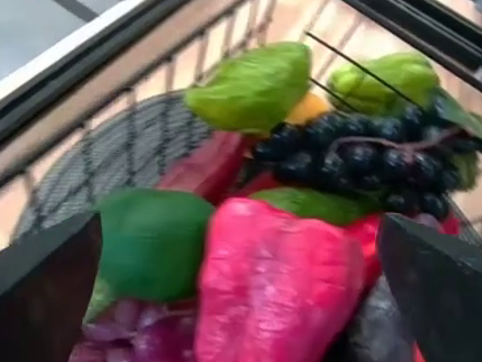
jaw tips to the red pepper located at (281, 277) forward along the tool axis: 3 cm
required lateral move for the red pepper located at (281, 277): right
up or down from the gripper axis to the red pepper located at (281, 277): down
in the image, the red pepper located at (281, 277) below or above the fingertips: below
